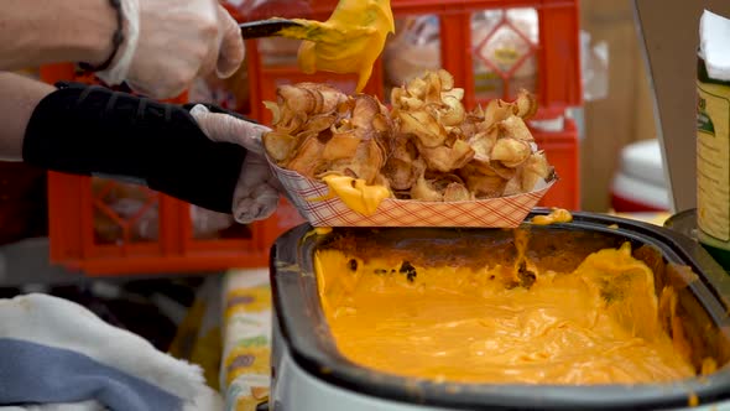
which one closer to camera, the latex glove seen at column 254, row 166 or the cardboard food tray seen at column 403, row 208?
cardboard food tray

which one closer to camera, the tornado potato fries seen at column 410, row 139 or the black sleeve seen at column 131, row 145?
tornado potato fries

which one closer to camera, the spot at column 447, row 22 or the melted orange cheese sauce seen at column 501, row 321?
melted orange cheese sauce seen at column 501, row 321

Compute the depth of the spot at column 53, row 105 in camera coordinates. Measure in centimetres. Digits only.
129.3

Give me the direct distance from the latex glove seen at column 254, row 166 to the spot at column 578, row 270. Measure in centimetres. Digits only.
29.3

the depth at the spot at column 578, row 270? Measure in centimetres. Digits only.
111.3

